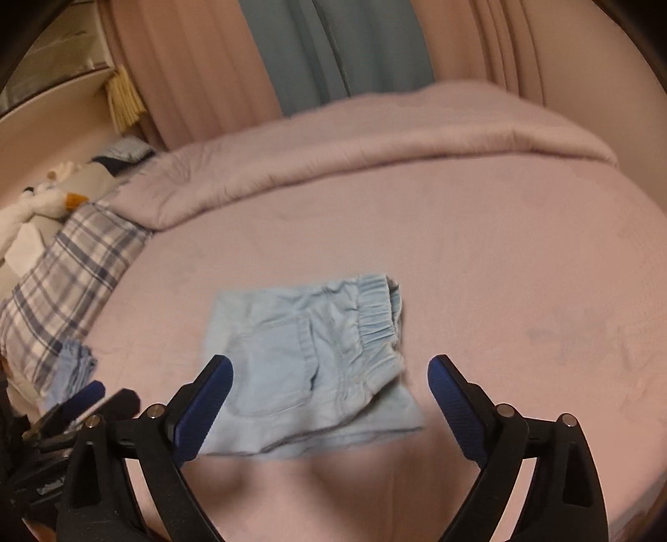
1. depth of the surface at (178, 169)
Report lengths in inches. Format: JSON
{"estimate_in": 31.4}
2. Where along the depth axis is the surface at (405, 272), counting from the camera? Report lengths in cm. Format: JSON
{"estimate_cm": 29.8}
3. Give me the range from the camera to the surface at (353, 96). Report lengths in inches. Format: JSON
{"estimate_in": 36.7}
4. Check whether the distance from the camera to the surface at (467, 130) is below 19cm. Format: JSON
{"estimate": false}
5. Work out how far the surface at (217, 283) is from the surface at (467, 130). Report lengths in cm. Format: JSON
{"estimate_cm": 59.6}
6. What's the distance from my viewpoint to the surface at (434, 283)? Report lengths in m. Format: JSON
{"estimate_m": 0.273}
